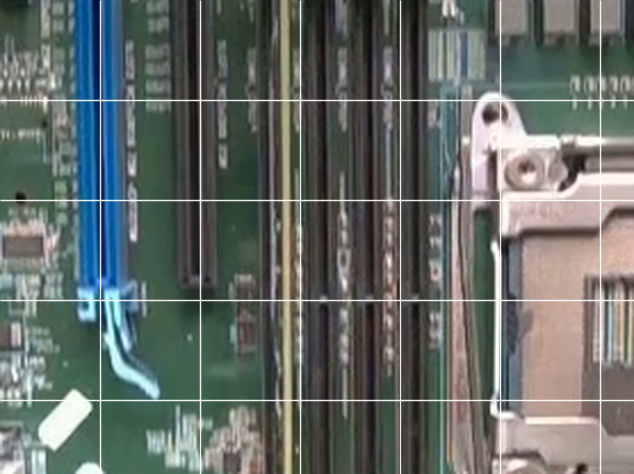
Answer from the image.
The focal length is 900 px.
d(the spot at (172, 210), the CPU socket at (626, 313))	10.5 cm.
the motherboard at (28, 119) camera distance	19.8 cm.
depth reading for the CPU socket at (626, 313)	20.9 cm.
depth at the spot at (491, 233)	20.5 cm.
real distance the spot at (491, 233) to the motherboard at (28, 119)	10.7 cm.
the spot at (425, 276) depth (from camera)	20.5 cm.
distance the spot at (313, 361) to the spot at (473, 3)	8.8 cm.
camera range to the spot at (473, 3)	20.5 cm.
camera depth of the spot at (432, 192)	20.6 cm.
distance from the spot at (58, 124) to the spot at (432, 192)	8.6 cm.
